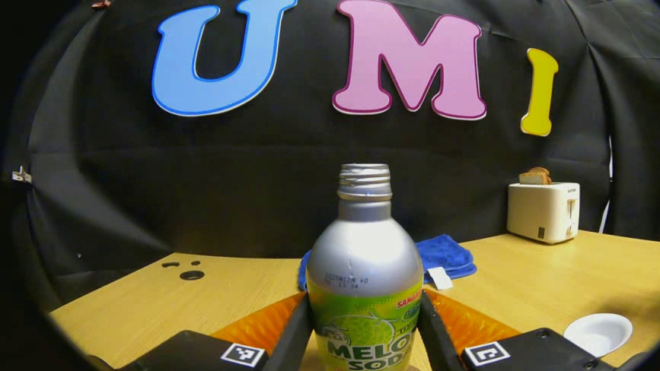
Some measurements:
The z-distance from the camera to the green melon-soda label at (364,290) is 3.6 in.
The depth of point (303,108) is 16.7 in.
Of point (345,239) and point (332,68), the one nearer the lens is point (345,239).
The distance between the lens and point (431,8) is 15.1 in.
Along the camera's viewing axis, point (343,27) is 15.6 in out.
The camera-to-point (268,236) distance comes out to 17.7 in.
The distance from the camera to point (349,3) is 14.9 in.
